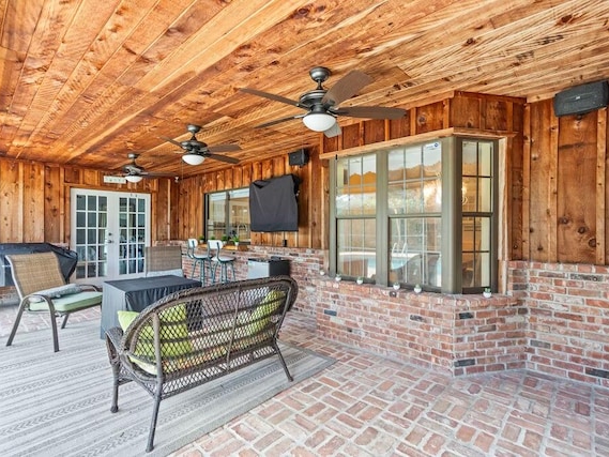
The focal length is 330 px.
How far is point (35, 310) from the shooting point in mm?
3680

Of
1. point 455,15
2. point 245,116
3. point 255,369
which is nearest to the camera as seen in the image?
point 455,15

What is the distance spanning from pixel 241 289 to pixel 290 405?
994 mm

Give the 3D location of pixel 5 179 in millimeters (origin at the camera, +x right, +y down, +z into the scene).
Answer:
(-5380, -888, 5964)

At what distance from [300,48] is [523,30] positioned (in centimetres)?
146

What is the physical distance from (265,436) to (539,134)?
11.6ft

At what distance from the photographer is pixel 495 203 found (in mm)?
3255

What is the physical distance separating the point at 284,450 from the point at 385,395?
1016 mm

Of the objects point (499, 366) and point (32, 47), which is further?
point (499, 366)

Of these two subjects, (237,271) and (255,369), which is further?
(237,271)

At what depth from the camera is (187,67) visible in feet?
8.51

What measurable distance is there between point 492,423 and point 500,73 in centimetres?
271

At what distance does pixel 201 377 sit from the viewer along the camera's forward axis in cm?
243

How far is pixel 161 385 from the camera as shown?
2.13m

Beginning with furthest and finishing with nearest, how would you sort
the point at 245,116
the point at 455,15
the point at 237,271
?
1. the point at 237,271
2. the point at 245,116
3. the point at 455,15

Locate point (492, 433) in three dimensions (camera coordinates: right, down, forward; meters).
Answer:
(1.27, 1.39, 2.21)

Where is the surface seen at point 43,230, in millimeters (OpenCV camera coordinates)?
(-5003, 41, 6336)

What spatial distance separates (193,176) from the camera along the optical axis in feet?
25.9

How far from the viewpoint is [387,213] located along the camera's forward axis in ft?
11.9

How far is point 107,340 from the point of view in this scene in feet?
8.16

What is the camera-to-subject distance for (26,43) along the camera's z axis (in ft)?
7.58

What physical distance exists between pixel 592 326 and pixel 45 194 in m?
8.44
